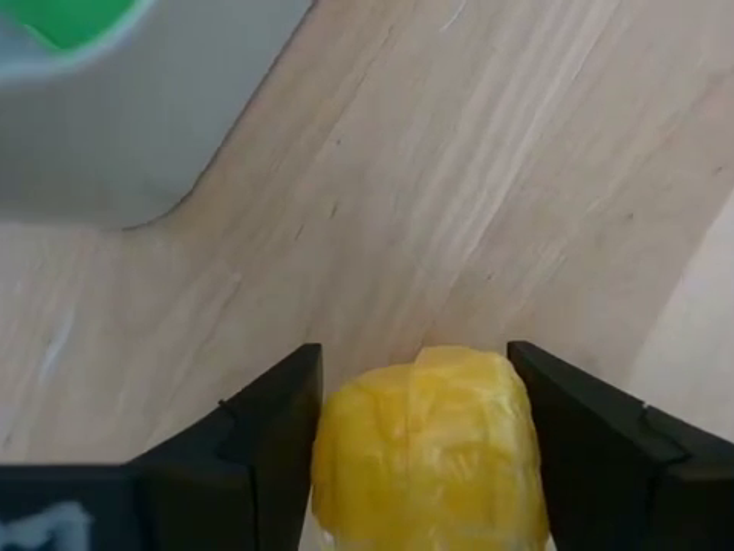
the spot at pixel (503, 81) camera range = 124 mm
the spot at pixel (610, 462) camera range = 67 mm
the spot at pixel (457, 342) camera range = 121 mm
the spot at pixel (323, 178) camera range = 123 mm
